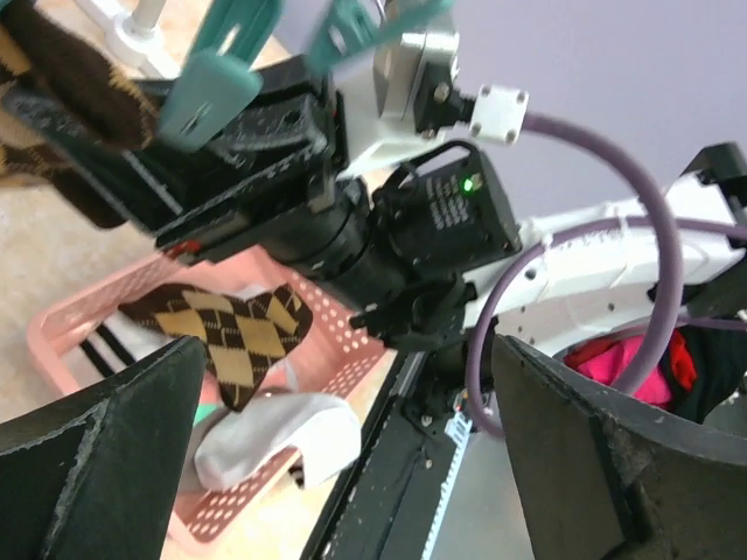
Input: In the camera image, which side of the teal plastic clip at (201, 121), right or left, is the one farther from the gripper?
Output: Left.
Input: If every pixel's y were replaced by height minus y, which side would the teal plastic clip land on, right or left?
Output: Left.
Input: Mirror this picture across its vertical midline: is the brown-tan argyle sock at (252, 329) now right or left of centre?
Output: Right.
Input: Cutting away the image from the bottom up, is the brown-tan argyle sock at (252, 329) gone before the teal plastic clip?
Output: Yes.
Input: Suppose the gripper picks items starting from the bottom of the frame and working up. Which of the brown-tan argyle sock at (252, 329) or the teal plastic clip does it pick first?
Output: The brown-tan argyle sock.
